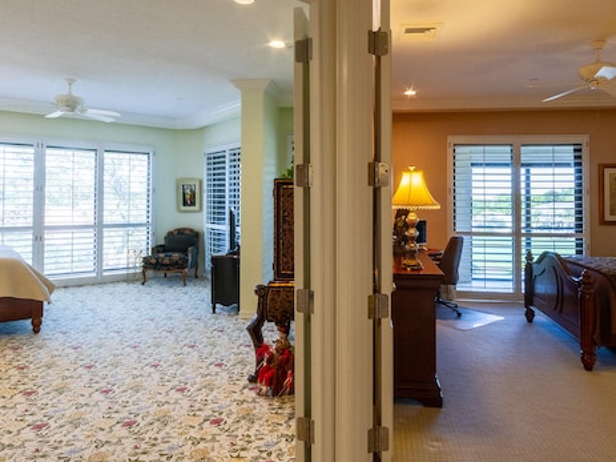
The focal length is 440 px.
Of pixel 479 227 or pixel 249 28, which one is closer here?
pixel 249 28

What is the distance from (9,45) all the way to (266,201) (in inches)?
113

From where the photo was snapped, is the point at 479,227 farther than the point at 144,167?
No

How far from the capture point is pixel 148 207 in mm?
7903

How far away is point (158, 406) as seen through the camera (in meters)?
2.87

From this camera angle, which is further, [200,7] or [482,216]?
[482,216]

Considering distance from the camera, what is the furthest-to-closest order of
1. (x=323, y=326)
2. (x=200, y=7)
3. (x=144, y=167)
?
(x=144, y=167)
(x=200, y=7)
(x=323, y=326)

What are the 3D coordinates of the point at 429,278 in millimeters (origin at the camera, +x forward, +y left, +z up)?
(2795, -770, -306)

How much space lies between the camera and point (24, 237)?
678cm

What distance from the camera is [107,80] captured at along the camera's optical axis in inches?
212

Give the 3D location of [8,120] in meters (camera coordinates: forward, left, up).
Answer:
(6.67, 4.41, 1.62)

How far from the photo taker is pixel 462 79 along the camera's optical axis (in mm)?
5028

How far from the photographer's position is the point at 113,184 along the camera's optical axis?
7554 millimetres

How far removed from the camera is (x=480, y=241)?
6.14 metres

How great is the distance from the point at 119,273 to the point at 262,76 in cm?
444

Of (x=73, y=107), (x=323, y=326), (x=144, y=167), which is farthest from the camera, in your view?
(x=144, y=167)

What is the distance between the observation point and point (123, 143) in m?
7.59

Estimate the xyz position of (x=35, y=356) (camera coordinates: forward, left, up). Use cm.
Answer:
(384, 236, -109)

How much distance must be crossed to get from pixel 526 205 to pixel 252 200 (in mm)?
3747

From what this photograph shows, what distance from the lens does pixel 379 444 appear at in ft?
6.02

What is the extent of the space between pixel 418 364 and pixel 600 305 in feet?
5.76

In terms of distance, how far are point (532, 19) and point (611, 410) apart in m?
2.89

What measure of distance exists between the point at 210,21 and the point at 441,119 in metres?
3.67
